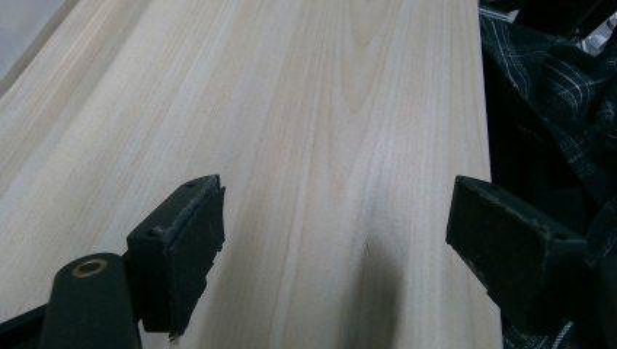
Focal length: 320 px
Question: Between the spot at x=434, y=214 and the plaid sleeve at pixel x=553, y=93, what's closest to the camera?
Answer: the spot at x=434, y=214

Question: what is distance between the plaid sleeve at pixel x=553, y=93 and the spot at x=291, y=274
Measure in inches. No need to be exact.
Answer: around 9 in

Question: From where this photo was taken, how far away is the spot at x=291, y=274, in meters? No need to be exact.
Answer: around 0.12 m

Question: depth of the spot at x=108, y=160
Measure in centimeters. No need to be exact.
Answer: around 12 cm

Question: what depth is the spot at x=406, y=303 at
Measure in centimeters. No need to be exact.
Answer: around 12 cm

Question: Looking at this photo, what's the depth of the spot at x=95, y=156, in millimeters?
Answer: around 123 mm

